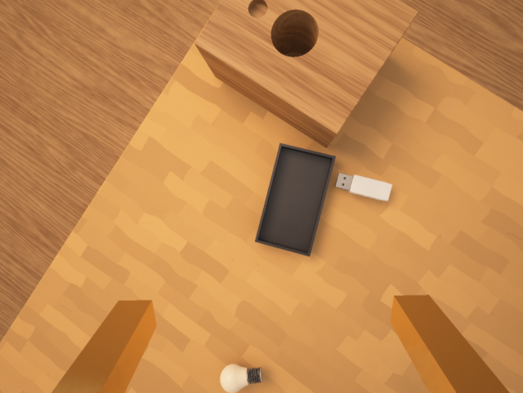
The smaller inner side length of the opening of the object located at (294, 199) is 43mm.
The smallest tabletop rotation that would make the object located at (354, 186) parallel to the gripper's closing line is 16 deg.
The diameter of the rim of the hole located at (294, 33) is 32mm.
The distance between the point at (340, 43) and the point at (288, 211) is 131mm.
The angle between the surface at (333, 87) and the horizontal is 0 deg.
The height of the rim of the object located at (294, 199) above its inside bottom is 10mm.
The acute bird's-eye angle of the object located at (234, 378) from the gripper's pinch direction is 8 deg.
